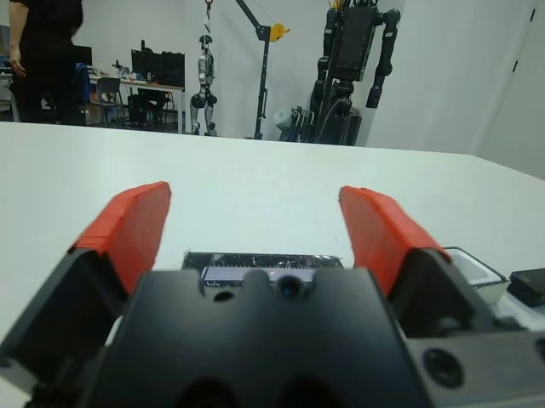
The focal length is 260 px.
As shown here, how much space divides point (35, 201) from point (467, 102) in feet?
9.760

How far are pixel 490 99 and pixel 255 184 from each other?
9.439 ft

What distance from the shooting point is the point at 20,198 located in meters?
0.264

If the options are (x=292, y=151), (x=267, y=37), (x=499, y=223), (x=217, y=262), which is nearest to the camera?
(x=217, y=262)

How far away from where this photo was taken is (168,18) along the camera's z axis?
2.342 meters

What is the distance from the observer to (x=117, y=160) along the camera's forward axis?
0.394 metres

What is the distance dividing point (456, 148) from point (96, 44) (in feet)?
11.625

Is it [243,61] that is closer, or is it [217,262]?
[217,262]

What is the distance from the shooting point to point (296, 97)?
7.089 ft

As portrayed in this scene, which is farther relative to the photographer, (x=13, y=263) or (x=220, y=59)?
(x=220, y=59)

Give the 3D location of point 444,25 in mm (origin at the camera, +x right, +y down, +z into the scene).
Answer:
(1461, -1481, 1940)

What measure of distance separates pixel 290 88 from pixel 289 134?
0.436 m

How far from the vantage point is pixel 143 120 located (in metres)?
2.465

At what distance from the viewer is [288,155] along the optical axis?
0.522 meters

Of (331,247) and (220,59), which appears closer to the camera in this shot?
(331,247)

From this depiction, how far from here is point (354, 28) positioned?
130.1 centimetres

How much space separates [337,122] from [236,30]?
1128mm

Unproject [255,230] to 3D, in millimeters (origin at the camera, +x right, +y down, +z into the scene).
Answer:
(-2, 16, 256)

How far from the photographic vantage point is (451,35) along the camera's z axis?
1.969 m

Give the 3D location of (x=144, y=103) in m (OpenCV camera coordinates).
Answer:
(-1.058, -1.046, 2.395)

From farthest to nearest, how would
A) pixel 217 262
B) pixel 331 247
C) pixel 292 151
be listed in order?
pixel 292 151, pixel 331 247, pixel 217 262

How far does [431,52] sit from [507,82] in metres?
0.763

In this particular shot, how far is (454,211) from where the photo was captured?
35.6 centimetres
